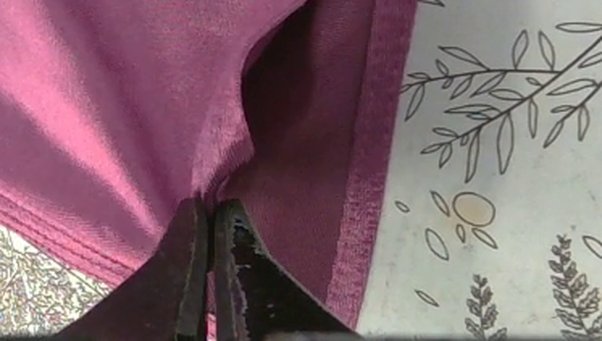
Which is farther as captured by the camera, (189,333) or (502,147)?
(502,147)

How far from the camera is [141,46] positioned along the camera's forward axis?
178 mm

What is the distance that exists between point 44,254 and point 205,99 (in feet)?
0.27

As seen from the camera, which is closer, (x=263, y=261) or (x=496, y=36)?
(x=263, y=261)

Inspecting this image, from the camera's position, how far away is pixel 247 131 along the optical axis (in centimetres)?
16.0

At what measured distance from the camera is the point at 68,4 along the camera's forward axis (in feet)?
0.61

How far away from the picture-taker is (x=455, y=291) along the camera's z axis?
5.83 inches

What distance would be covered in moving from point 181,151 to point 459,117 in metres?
0.07

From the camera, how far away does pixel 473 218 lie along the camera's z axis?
0.14 meters

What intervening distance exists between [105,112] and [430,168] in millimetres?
88

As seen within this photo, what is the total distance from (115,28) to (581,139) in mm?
116

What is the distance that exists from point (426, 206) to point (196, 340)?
0.08 m

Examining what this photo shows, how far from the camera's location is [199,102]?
171 millimetres

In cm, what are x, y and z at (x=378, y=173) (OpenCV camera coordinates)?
(1.6, 0.0, 15.2)

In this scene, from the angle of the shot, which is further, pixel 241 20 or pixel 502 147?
pixel 241 20

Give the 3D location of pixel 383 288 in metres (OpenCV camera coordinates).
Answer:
(0.017, 0.025, 0.156)

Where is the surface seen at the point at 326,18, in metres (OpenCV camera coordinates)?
(0.005, -0.033, 0.150)

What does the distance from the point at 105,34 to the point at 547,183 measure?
0.380ft

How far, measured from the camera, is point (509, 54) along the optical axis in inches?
5.26

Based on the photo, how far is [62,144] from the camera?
0.20 meters

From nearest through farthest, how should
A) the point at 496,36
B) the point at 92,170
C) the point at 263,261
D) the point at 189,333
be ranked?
the point at 189,333, the point at 263,261, the point at 496,36, the point at 92,170

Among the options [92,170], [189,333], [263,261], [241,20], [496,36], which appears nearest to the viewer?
[189,333]

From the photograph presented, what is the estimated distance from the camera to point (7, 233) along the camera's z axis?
218mm
